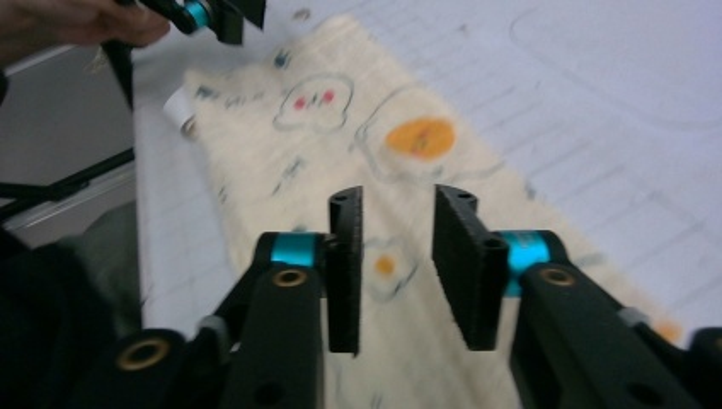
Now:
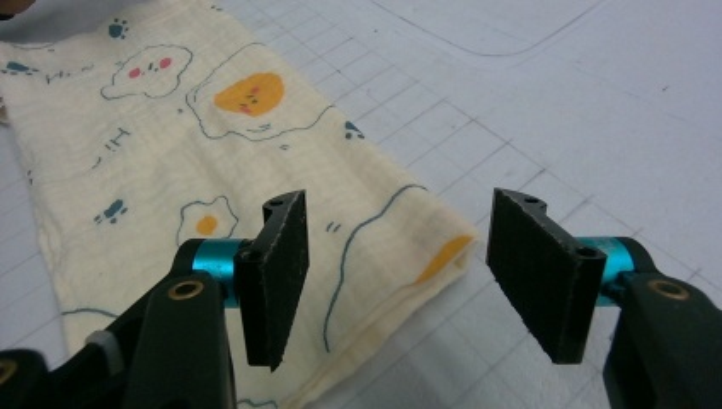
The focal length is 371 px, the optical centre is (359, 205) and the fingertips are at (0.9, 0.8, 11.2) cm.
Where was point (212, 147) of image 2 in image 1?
[385, 188]
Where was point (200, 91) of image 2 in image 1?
[368, 129]
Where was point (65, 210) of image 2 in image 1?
[253, 229]
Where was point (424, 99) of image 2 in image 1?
[598, 164]
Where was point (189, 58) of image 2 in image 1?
[351, 92]
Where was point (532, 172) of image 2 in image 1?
out of view
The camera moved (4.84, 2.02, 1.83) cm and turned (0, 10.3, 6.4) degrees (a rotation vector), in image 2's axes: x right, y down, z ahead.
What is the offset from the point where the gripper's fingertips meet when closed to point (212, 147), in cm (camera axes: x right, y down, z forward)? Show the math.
Match in image 1: (385, 188)
Lens distortion: small
With the camera's turn undone = (385, 188) rotated by (0, -10.3, -6.4) degrees = (316, 189)
Shift in x = 316 − 212 = 104 px
Pixels from centre = 316 − 359 = -43 px
Depth = (focal length × move right − pixels from centre × move ahead) / shift = (371 × 4.84 − (-43) × 1.83) / 104 = (1795.64 − (-78.69)) / 104 = 1874.33 / 104 = 18.0 cm
Right of the camera = (x − centre x) × depth / focal length = (212 − 359) × 18.0 / 371 = -7.1 cm
Down from the camera = (y − centre y) × depth / focal length = (147 − 205) × 18.0 / 371 = -2.8 cm
From the fingertips = (right, down, depth) − fingertips = (-7.1, -2.8, 18.0) − (0.9, 0.8, 11.2) = (-8.0, -3.6, 6.8) cm
Would closing now pinch that exact spot? no
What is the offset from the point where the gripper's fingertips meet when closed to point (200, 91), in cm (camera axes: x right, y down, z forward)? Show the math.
Match in image 1: (368, 129)
Lens distortion: small
With the camera's turn undone = (368, 129) rotated by (0, -10.3, -6.4) degrees = (292, 131)
Shift in x = 292 − 200 = 92 px
Pixels from centre = 292 − 359 = -67 px
Depth = (focal length × move right − pixels from centre × move ahead) / shift = (371 × 4.84 − (-67) × 1.83) / 92 = (1795.64 − (-122.61)) / 92 = 1918.25 / 92 = 20.9 cm
Right of the camera ≈ -9.1 cm
Down from the camera ≈ -6.5 cm
From the fingertips = (right, down, depth) − fingertips = (-9.1, -6.5, 20.9) − (0.9, 0.8, 11.2) = (-10.0, -7.3, 9.7) cm
Would closing now pinch that exact spot? no
